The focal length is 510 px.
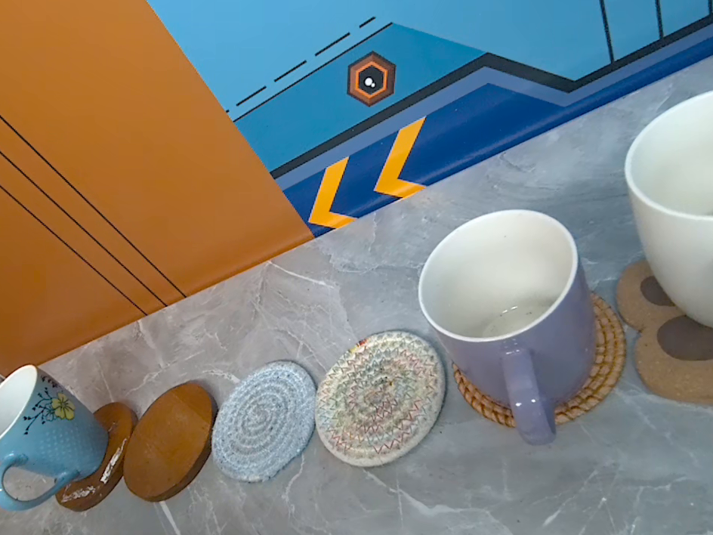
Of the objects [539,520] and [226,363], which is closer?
[539,520]

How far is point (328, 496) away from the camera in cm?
36.2

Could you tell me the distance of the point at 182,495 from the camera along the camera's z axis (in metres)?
0.424

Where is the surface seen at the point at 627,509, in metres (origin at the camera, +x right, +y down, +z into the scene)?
(0.139, 0.120, 0.281)

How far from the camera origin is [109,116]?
49.1 centimetres

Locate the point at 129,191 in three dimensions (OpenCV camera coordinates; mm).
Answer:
(-258, -79, 549)

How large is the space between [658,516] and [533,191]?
0.834 ft

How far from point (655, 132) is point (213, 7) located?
34.4 centimetres

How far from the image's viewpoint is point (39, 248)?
0.595 metres

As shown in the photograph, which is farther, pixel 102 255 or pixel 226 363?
pixel 102 255

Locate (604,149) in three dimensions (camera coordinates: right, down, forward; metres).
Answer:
(0.197, -0.088, 0.447)

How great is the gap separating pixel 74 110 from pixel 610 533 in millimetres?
538

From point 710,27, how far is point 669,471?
0.364 meters

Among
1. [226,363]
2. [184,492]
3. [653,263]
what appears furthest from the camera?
[226,363]

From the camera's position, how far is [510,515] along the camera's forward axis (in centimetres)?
30.2

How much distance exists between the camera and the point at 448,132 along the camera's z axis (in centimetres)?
52.2

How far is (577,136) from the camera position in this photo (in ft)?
1.550

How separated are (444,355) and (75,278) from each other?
50.0 centimetres

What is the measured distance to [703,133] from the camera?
0.286 meters

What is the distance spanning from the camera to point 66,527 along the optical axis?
46.7 centimetres

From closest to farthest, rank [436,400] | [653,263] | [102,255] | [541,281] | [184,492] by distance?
[653,263] → [541,281] → [436,400] → [184,492] → [102,255]

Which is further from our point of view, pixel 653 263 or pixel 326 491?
pixel 326 491

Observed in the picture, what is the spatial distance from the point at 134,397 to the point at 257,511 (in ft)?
0.801
